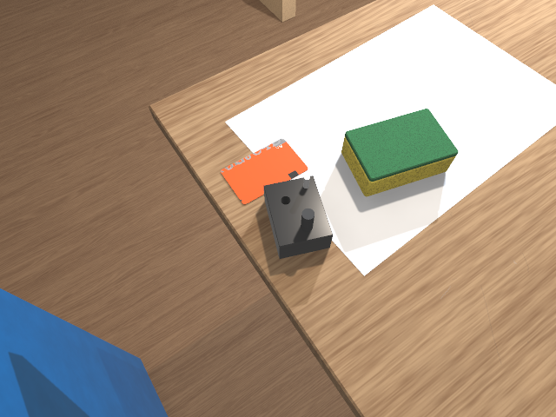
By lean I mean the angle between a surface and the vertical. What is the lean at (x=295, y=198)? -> 90°.
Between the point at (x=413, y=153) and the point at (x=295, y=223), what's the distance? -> 5.8 inches.
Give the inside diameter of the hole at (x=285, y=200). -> 0.4 inches.
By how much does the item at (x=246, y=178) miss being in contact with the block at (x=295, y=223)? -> 0.3 inches.
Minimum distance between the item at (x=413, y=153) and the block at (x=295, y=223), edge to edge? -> 2.0 inches.
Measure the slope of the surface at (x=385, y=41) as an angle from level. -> 0°.
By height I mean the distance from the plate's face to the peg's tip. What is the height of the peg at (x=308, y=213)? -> 1.0 inches.
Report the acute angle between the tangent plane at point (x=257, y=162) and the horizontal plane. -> 0°.
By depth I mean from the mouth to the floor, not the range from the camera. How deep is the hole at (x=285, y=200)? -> 0.5 inches.
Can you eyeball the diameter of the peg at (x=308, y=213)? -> 0.5 inches.
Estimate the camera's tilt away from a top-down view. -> 29°.
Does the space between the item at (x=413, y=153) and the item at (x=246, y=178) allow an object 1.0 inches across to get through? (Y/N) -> Y.
